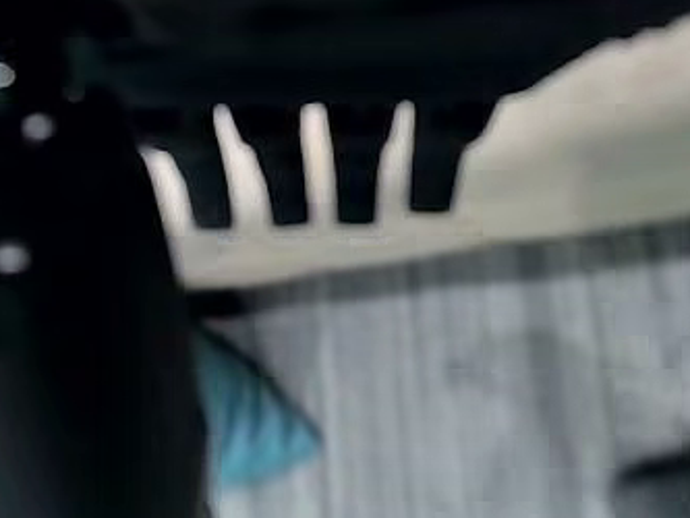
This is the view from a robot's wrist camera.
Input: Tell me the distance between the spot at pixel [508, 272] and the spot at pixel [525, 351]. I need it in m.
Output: 0.084
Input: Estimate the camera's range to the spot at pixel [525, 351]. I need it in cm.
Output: 65.9
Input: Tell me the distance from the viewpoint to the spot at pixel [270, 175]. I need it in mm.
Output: 110
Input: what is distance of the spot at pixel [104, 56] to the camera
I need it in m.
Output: 0.068
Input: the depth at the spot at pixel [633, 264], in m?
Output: 0.624
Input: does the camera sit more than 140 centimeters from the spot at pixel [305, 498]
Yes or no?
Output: No
